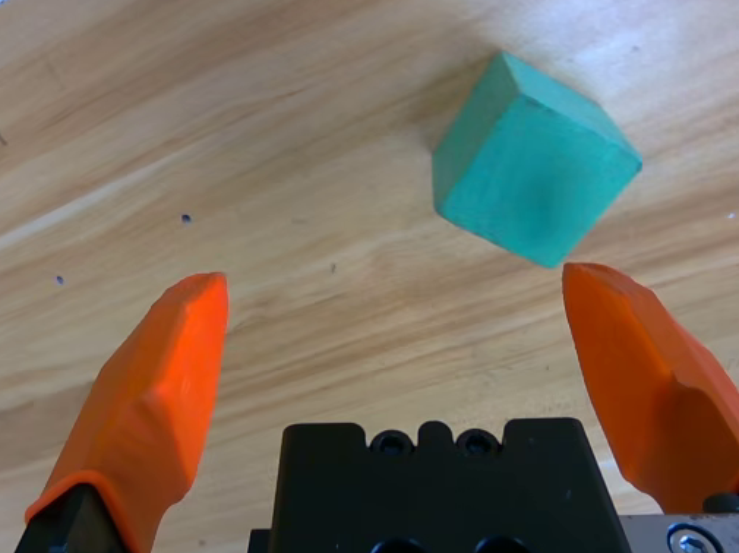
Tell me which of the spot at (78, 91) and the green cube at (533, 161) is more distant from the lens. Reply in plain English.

The spot at (78, 91) lies farther out.

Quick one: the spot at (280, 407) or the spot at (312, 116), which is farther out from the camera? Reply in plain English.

The spot at (280, 407) is farther.

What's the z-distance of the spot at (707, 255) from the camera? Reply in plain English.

Its depth is about 8.2 inches.

